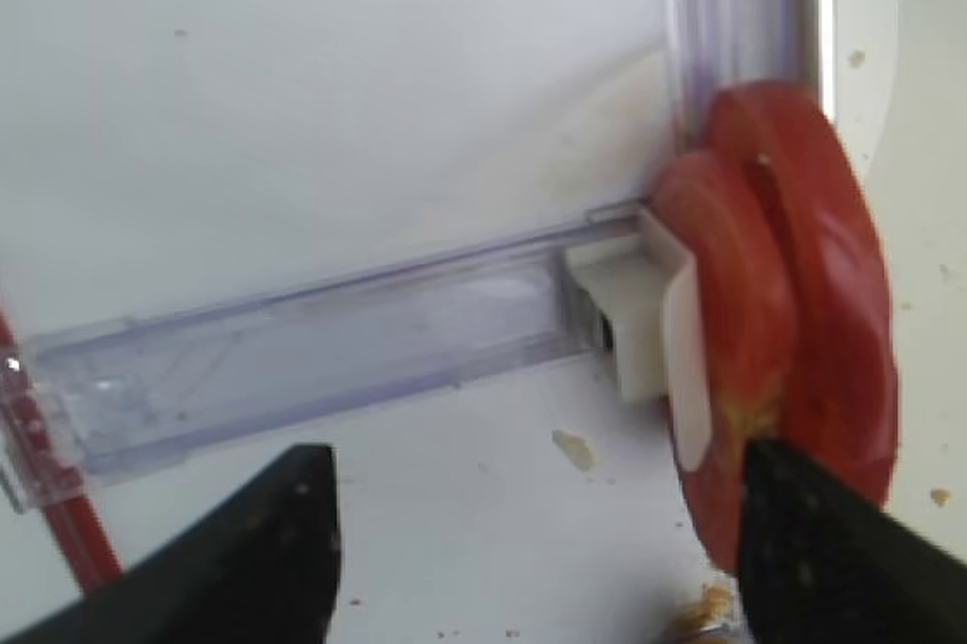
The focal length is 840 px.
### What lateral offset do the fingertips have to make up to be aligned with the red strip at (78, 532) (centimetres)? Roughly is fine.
left by 11 centimetres

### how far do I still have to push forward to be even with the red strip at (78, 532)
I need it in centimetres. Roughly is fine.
about 7 centimetres

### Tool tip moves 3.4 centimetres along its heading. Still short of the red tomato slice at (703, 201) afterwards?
yes

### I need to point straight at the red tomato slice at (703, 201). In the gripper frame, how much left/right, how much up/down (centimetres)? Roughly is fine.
right by 3 centimetres; up by 3 centimetres

